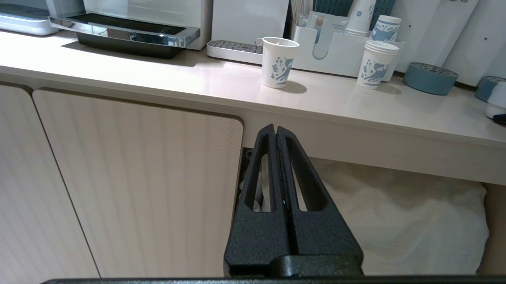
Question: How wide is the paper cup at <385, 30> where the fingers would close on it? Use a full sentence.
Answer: The real-world width of the paper cup at <385, 30> is close to 5.6 cm.

